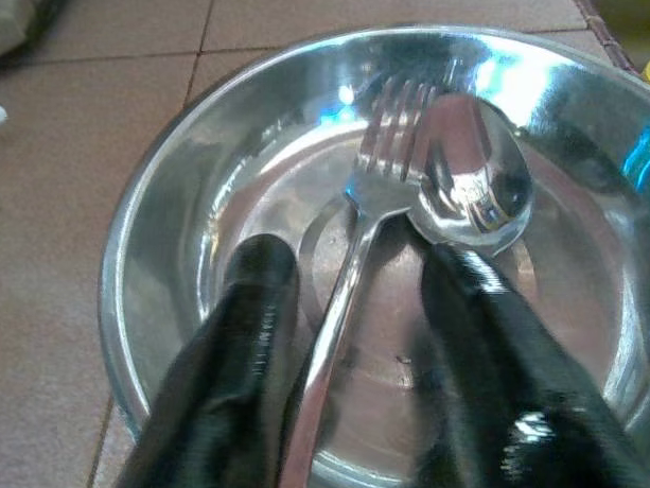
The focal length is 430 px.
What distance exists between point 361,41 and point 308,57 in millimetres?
21

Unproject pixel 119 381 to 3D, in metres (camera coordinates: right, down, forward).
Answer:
(-0.049, 0.033, 0.102)

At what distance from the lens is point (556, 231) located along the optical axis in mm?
142

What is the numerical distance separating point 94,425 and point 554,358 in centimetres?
12.1

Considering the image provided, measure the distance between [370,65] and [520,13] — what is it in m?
0.10

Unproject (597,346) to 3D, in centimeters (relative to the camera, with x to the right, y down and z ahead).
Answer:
(7.9, 3.0, 12.2)

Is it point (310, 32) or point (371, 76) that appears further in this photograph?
point (310, 32)

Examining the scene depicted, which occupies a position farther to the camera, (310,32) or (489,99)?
(310,32)

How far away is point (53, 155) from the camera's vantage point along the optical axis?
18.0cm

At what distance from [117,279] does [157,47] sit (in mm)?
149

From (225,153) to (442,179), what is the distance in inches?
3.06

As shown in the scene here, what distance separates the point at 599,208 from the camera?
143 millimetres

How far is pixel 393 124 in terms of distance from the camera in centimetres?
15.6

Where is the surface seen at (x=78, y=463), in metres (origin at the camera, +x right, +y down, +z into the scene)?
(-0.068, 0.060, 0.118)

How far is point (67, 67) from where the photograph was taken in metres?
0.21

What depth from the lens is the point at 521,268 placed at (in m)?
0.14

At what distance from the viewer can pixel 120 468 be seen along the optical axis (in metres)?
0.12

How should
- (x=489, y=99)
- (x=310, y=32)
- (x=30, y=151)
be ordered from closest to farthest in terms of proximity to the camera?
(x=489, y=99) < (x=30, y=151) < (x=310, y=32)

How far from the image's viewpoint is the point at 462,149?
0.14 metres

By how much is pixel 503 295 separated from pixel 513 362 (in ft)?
0.05

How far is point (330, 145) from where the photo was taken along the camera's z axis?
0.549ft

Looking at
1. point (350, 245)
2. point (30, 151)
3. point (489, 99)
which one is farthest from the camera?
point (30, 151)

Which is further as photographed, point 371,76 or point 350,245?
point 371,76
